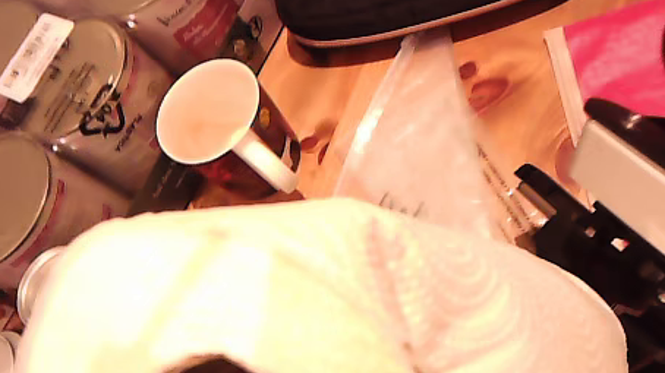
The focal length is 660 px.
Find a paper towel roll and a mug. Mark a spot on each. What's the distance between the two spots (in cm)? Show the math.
Paper towel roll: at (284, 274), depth ≈ 10.8 cm
Mug: at (218, 125), depth ≈ 45.6 cm
Gap in the image plane ≈ 10.8 cm
Depth gap = 45.6 - 10.8 = 34.8 cm
Total distance = √(gap in the image plane² + depth gap²) = √(10.8² + 34.8²) = 36.4 cm
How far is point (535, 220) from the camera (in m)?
0.420
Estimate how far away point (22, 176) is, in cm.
44.9
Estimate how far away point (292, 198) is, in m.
0.501
